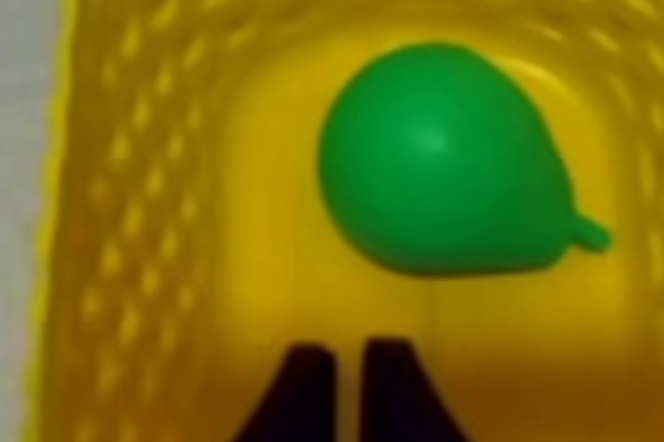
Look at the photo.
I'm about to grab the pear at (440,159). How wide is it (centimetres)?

Around 6.1 centimetres

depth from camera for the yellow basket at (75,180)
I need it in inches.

Around 8.1 inches

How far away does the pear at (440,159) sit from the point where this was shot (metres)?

Around 0.249 metres

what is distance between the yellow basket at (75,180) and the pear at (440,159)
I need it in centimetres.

Around 9.1 centimetres

